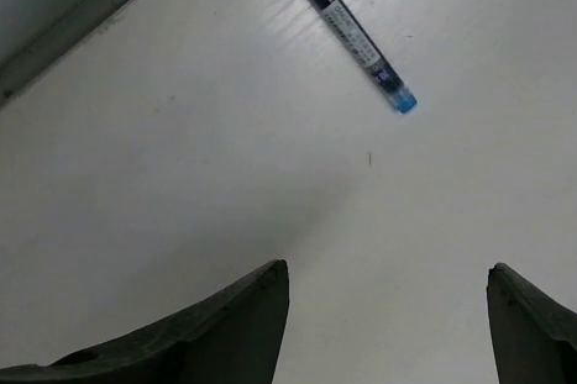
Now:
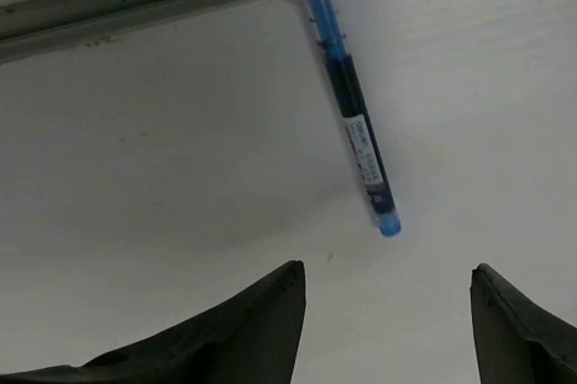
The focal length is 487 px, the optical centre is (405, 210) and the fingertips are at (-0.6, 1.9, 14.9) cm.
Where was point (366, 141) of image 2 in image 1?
[350, 23]
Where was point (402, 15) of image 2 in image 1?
out of view
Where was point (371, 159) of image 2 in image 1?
[362, 39]
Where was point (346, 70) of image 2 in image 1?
out of view
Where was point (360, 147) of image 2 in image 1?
[347, 31]
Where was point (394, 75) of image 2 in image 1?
out of view
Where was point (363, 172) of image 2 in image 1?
[361, 55]
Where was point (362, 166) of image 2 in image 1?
[357, 49]
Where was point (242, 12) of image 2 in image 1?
out of view
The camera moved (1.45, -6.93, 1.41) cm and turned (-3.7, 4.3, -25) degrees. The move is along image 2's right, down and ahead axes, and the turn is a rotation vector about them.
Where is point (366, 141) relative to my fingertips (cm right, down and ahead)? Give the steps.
Same point in image 1: (350, 23)
Lens distortion: small
With the camera's turn undone = (350, 23) rotated by (3.7, -4.3, 25) degrees = (406, -28)
Shift in y = -28 - 141 = -169 px
Pixels from centre = -28 - 210 = -238 px
Depth = (focal length * move down - pixels from centre * move ahead) / shift = (487 * (-6.93) - (-238) * 1.41) / (-169) = (-3374.91 - (-335.58)) / (-169) = -3039.33 / (-169) = 18.0 cm
Right of the camera = (x - centre x) * depth / focal length = (366 - 405) * 18.0 / 487 = -1.4 cm
Down from the camera = (y - centre y) * depth / focal length = (141 - 210) * 18.0 / 487 = -2.6 cm
Offset = (right, down, depth) - fingertips = (-1.4, -2.6, 18.0) - (-0.6, 1.9, 14.9) = (-0.8, -4.5, 3.1) cm
Between the fingers? no
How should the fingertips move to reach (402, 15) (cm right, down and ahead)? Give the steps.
Same point in image 1: out of view, so can't triangulate
Depth by eye: about 16.2 cm
Right of the camera = (x - centre x) * depth / focal length = (402 - 405) * 16.2 / 487 = -0.1 cm
Down from the camera = (y - centre y) * depth / focal length = (15 - 210) * 16.2 / 487 = -6.5 cm
Offset = (right, down, depth) - fingertips = (-0.1, -6.5, 16.2) - (-0.6, 1.9, 14.9) = (0.5, -8.4, 1.3) cm
Between the fingers? no
